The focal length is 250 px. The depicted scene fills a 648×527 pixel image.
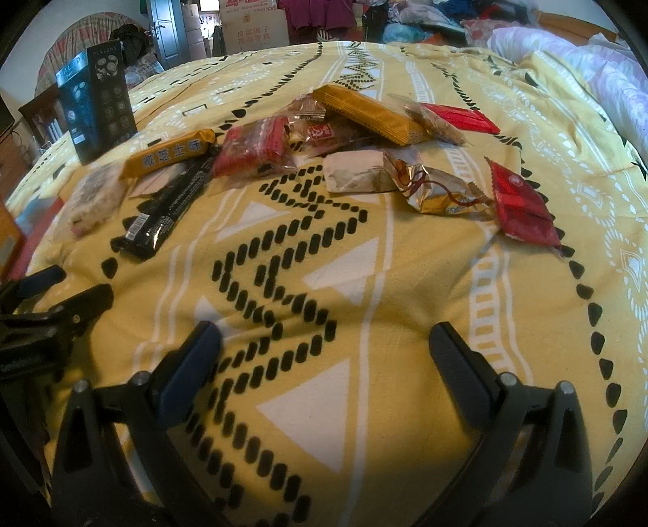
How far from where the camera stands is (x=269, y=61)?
0.475 meters

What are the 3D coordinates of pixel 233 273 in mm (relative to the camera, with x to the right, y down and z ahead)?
(-41, 7, 114)

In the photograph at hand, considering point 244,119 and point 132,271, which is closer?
point 132,271

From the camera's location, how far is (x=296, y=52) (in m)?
0.625

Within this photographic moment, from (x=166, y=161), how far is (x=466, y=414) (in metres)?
0.249

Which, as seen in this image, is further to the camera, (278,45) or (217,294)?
(278,45)

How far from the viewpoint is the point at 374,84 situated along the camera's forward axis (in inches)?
12.55

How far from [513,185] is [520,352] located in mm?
100

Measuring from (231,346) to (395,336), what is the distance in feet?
0.221

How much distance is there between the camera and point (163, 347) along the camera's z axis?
9.0 cm

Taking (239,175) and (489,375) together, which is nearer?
(489,375)

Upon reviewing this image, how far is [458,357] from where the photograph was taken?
0.241ft

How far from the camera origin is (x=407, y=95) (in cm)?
28.4

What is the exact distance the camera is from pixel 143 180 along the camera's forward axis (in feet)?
0.556

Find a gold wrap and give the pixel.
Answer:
[438, 191]

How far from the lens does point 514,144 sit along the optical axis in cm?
17.8

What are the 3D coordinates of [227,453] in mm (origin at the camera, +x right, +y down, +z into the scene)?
(-33, 71, 64)

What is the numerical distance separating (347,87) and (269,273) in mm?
337
